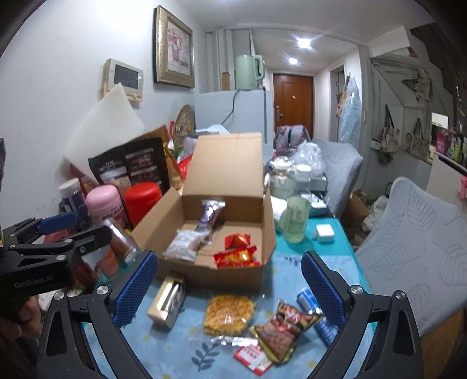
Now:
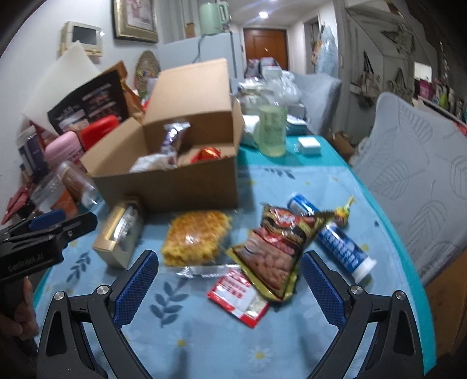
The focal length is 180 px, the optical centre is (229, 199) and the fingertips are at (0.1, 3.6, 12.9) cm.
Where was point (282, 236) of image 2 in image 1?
[288, 327]
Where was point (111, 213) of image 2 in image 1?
[161, 287]
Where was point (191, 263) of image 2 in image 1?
[225, 334]
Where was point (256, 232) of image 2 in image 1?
[272, 322]
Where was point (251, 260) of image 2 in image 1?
[266, 337]
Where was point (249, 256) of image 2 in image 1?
[265, 335]
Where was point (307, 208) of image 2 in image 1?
[310, 301]
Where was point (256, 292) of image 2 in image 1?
[265, 356]
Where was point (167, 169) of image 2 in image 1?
[214, 268]
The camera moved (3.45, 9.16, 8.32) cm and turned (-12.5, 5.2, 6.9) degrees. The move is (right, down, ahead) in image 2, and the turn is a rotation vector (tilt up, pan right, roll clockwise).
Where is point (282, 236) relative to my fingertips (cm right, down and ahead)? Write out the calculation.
Same point in image 1: (288, 327)
Lens distortion: too large to triangulate
Depth by eye ~ 15.8 cm
Right of the camera ~ 4.9 cm
Down from the camera ~ 3.4 cm
From the fingertips = (right, down, depth) - fingertips = (4.9, 3.4, 15.8) - (0.1, 3.6, 12.9) = (4.8, -0.2, 2.9) cm
Between the fingers? no
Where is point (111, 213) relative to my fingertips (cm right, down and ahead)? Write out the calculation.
Same point in image 1: (161, 287)
Lens distortion: too large to triangulate
Depth by eye ~ 21.9 cm
Right of the camera ~ -17.1 cm
Down from the camera ~ 2.1 cm
From the fingertips = (right, down, depth) - fingertips = (-17.1, 2.1, 21.9) - (0.1, 3.6, 12.9) = (-17.2, -1.5, 9.0) cm
Between the fingers? no
